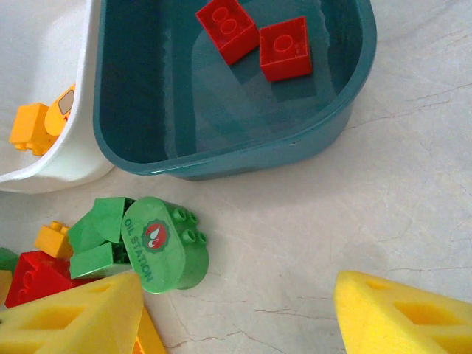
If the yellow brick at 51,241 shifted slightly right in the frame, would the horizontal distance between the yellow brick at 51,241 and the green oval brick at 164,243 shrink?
yes
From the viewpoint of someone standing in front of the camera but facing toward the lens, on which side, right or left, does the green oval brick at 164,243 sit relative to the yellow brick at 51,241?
left
